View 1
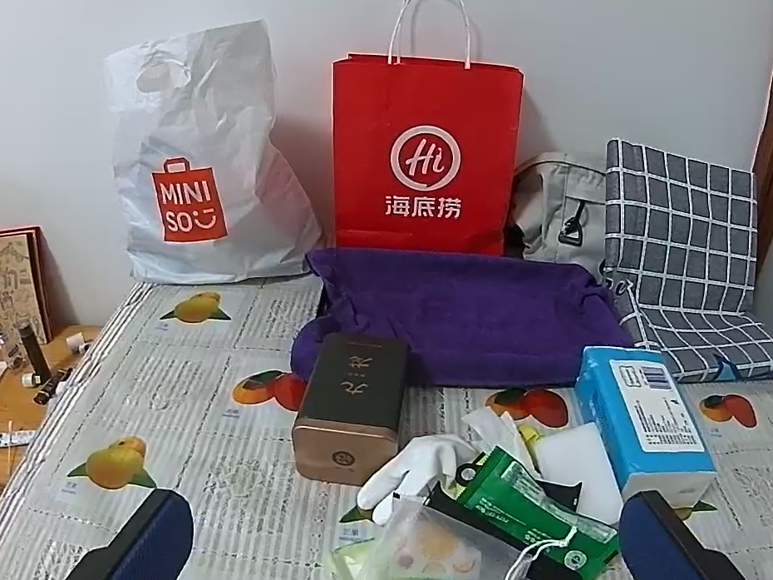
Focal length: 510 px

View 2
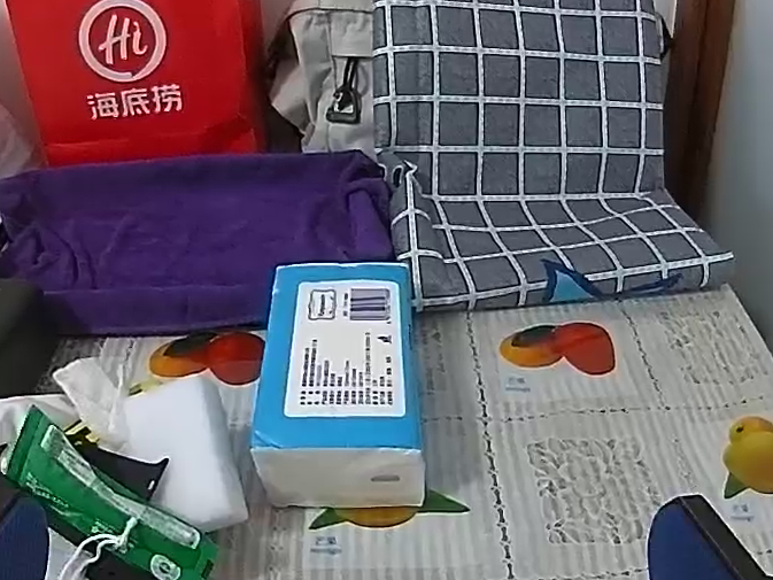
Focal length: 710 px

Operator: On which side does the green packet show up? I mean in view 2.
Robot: Left
